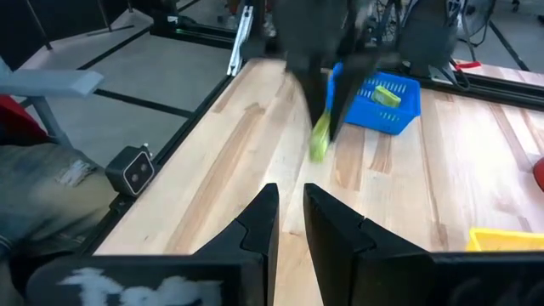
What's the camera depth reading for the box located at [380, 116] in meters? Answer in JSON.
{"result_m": 0.455}
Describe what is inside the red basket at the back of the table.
The basket is blue rather than red, and it holds a yellow-green object.
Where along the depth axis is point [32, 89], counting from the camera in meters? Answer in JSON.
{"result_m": 0.633}
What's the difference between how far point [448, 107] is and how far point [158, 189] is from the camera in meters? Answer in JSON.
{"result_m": 0.178}
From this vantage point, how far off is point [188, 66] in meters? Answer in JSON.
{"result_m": 2.200}
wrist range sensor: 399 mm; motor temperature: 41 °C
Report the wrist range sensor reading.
399 mm
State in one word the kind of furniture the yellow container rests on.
Table
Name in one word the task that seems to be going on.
Sorting
